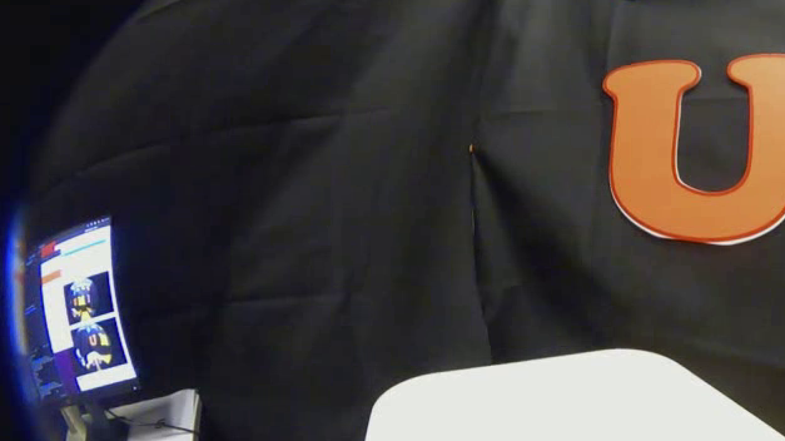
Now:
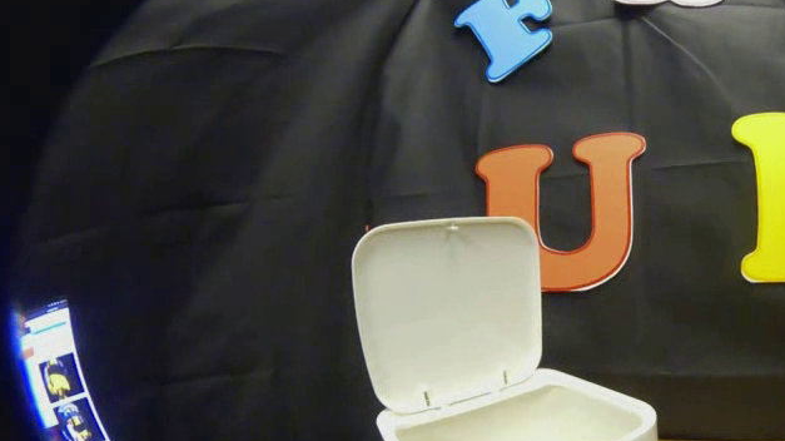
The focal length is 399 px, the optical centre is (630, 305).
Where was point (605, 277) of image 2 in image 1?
[758, 231]
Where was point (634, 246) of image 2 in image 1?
out of view
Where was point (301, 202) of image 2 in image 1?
[393, 117]
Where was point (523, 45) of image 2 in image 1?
out of view
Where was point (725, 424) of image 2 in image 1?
out of view
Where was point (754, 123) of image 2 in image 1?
out of view
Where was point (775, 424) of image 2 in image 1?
out of view
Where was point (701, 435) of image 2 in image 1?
out of view
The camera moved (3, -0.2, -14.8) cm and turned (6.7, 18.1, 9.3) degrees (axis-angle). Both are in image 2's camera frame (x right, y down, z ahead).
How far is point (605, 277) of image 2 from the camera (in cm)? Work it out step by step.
Match in image 1: (758, 231)
Lens distortion: too large to triangulate
Depth by eye ≈ 63.3 cm
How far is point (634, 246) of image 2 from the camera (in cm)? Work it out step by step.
Match in image 1: out of view, so can't triangulate
Depth by eye ≈ 61.7 cm
